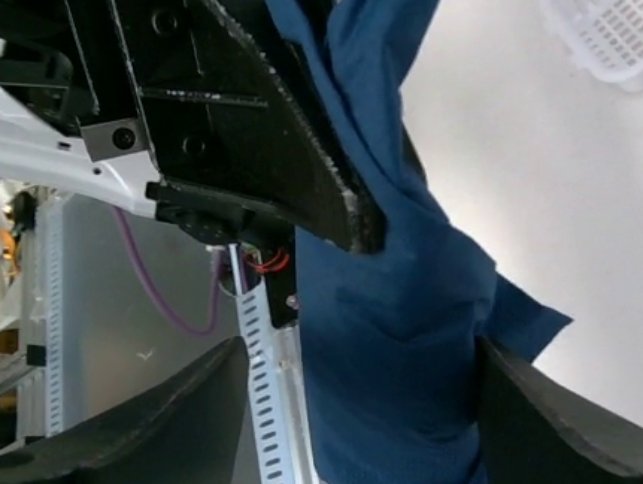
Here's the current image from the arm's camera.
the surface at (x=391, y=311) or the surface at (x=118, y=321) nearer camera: surface at (x=391, y=311)
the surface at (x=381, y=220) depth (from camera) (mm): 105
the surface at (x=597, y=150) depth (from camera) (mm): 385
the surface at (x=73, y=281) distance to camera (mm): 810
